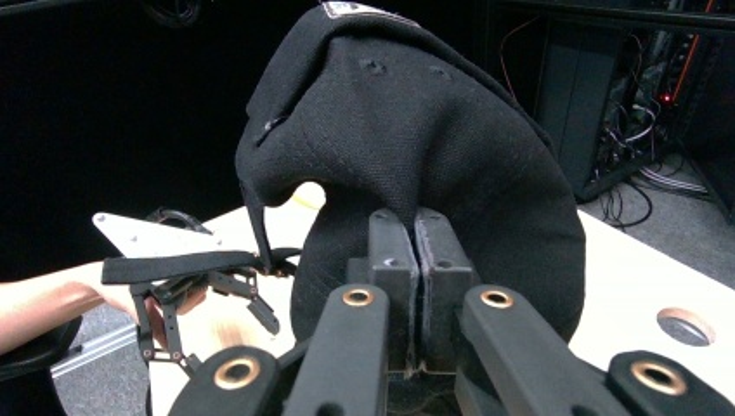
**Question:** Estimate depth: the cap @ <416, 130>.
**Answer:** About 10.8 centimeters.

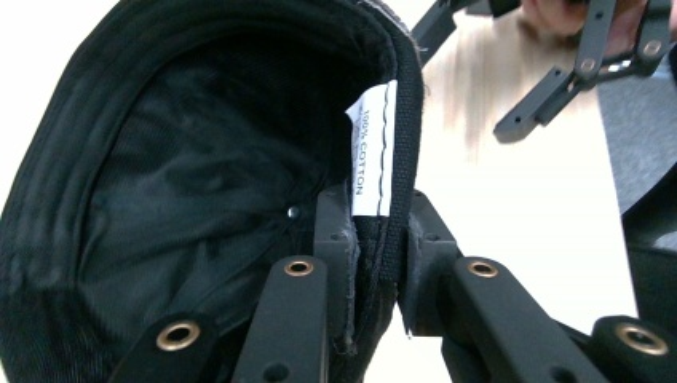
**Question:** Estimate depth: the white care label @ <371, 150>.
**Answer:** About 8.6 centimeters.

